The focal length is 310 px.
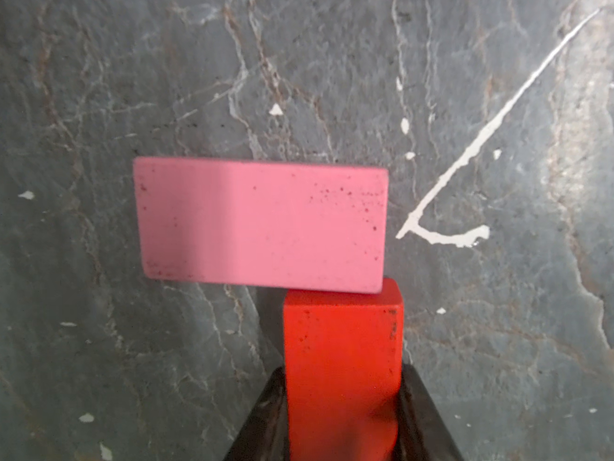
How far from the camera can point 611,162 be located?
7.0cm

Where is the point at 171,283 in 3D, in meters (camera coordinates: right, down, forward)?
(-0.040, 0.015, 0.101)

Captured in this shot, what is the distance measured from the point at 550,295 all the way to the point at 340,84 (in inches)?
3.14

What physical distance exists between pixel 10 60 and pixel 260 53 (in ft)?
0.227

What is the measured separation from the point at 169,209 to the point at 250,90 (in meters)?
0.035

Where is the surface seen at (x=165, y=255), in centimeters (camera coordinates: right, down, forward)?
(-3.4, 0.5, 8.2)

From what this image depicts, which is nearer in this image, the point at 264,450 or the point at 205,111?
the point at 264,450

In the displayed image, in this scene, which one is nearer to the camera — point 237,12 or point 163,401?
point 237,12

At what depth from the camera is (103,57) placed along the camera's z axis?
0.289ft

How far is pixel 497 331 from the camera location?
0.283 feet

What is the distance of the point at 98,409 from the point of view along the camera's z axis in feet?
0.387

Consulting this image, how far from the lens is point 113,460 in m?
0.122

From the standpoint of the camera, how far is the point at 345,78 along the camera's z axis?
78 mm

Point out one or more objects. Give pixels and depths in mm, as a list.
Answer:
- red block (341, 334): 76 mm
- grey floor (43, 67): 92 mm
- pink block (261, 224): 76 mm

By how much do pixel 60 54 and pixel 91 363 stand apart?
0.088 meters

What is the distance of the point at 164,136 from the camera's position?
0.090 meters

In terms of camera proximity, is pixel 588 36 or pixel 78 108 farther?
pixel 78 108

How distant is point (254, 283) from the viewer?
81 millimetres
